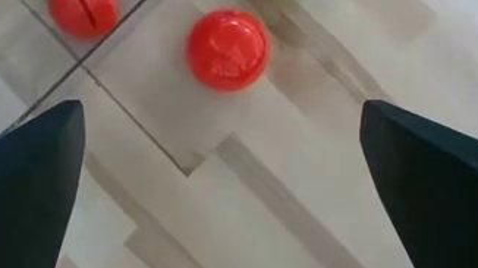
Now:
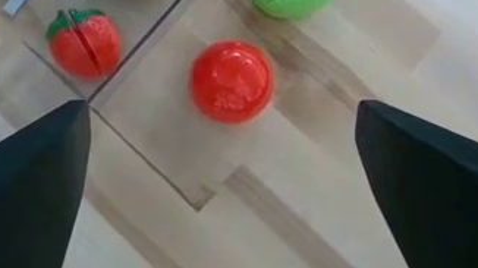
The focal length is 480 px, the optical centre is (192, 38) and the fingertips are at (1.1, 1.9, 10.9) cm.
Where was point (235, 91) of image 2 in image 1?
[231, 59]
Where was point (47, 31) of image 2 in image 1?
out of view
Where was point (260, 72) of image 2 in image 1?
[257, 42]
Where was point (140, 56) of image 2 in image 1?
[136, 19]
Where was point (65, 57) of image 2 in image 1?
[62, 16]
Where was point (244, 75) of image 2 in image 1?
[240, 44]
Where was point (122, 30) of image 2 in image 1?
out of view
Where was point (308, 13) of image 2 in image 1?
out of view
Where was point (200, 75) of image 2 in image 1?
[196, 41]
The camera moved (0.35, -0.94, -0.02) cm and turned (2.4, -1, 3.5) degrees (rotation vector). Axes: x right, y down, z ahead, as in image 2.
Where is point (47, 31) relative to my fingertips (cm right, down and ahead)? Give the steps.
Match in image 1: out of view, so can't triangulate
Depth ≈ 31.2 cm
Right of the camera = (x - centre x) × depth / focal length = (47 - 192) × 31.2 / 480 = -9.4 cm
Down from the camera = (y - centre y) × depth / focal length = (31 - 38) × 31.2 / 480 = -0.5 cm
Offset = (right, down, depth) - fingertips = (-9.4, -0.5, 31.2) - (1.1, 1.9, 10.9) = (-10.5, -2.4, 20.3) cm
Between the fingers? no
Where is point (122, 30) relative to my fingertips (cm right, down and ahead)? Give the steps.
Match in image 1: out of view, so can't triangulate
Depth ≈ 34.0 cm
Right of the camera = (x - centre x) × depth / focal length = (122 - 192) × 34.0 / 480 = -5.0 cm
Down from the camera = (y - centre y) × depth / focal length = (30 - 38) × 34.0 / 480 = -0.6 cm
Offset = (right, down, depth) - fingertips = (-5.0, -0.6, 34.0) - (1.1, 1.9, 10.9) = (-6.1, -2.5, 23.1) cm
Between the fingers? no
